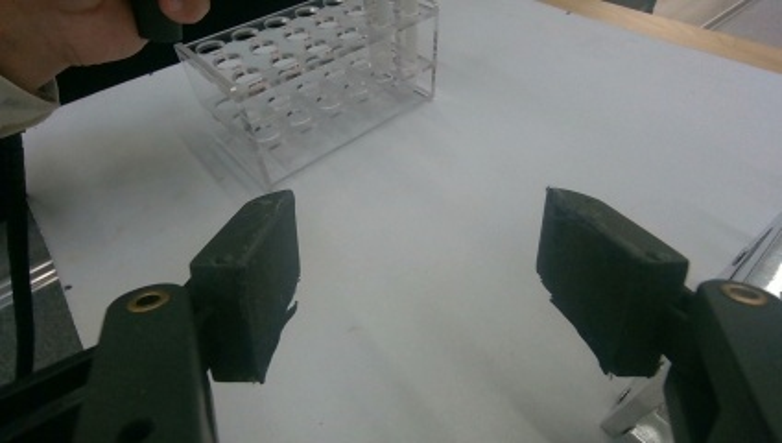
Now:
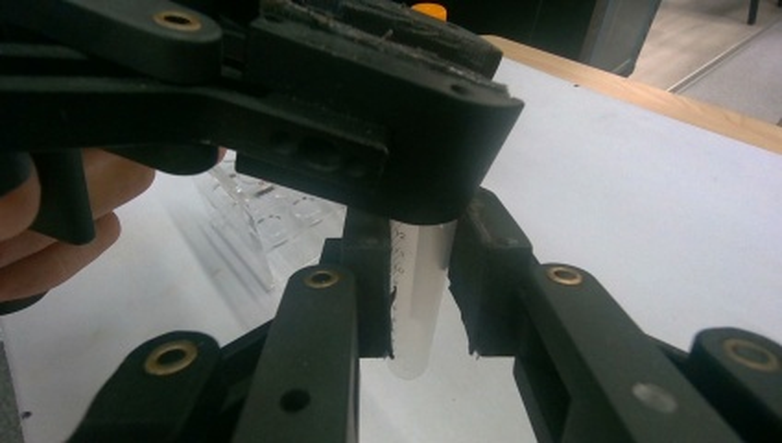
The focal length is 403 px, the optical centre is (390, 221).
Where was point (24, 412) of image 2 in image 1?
[66, 285]
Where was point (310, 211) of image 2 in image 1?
[302, 119]
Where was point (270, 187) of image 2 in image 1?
[261, 89]
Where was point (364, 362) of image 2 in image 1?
[350, 245]
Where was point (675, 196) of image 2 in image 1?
[651, 108]
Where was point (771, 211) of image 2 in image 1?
[741, 118]
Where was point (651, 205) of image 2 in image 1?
[626, 117]
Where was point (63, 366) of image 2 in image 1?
[94, 252]
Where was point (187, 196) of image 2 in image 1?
[193, 120]
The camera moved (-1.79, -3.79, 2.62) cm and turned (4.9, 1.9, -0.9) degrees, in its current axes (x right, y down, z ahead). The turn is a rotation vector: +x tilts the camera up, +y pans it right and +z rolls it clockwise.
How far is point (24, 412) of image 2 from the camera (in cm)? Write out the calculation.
Match in image 1: (66, 285)
Lens distortion: small
With the camera's turn undone = (66, 285) rotated by (-4.9, -1.9, 0.9) degrees = (36, 318)
Parallax in y = 318 - 412 = -94 px
Pixels from centre = 318 - 221 = 97 px
Depth = (focal length * move down - pixels from centre * move ahead) / parallax = (403 * (-3.79) - 97 * 2.62) / (-94) = (-1527.37 - 254.14) / (-94) = -1781.51 / (-94) = 19.0 cm
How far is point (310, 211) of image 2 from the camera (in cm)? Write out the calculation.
Match in image 1: (302, 119)
Lens distortion: small
With the camera's turn undone = (302, 119) rotated by (-4.9, -1.9, 0.9) degrees = (291, 153)
Parallax in y = 153 - 211 = -58 px
Pixels from centre = 153 - 221 = -68 px
Depth = (focal length * move down - pixels from centre * move ahead) / parallax = (403 * (-3.79) - (-68) * 2.62) / (-58) = (-1527.37 - (-178.16)) / (-58) = -1349.21 / (-58) = 23.3 cm
